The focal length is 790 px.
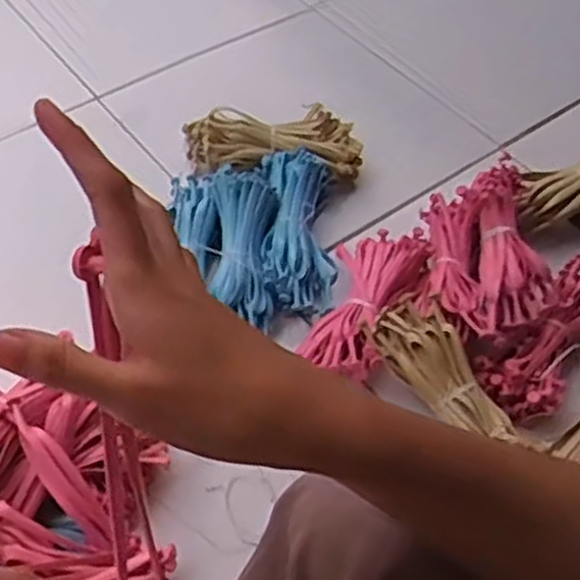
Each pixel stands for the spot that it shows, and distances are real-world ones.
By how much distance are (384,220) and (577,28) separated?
598mm

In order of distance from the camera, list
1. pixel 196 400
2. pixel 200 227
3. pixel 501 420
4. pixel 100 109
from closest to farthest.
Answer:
pixel 196 400
pixel 501 420
pixel 200 227
pixel 100 109

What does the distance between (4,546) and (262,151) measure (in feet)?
1.750

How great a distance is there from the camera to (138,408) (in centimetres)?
26.0

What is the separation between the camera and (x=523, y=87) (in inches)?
54.26

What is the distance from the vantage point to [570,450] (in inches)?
29.72

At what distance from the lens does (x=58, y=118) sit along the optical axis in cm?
27.7

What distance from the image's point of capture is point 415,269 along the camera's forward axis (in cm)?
86.7

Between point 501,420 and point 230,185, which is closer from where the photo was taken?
point 501,420

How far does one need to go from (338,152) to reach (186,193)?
0.641 ft

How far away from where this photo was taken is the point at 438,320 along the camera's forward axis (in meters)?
0.797

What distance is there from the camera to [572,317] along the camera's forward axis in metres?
0.841

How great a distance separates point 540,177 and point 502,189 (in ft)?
0.283

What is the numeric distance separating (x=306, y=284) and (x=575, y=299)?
0.907ft

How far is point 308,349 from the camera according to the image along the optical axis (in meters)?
0.833

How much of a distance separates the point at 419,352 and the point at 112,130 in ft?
1.783

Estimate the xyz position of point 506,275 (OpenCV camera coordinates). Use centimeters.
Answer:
(21.8, -1.6, 82.6)

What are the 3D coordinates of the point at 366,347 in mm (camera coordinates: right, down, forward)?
(74, 56, 798)

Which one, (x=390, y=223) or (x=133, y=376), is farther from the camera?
(x=390, y=223)

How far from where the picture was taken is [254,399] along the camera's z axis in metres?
0.263

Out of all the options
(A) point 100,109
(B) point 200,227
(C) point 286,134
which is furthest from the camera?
(A) point 100,109

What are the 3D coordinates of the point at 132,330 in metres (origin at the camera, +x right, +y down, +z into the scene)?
(-0.054, 0.014, 0.267)

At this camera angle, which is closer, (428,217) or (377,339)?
(377,339)
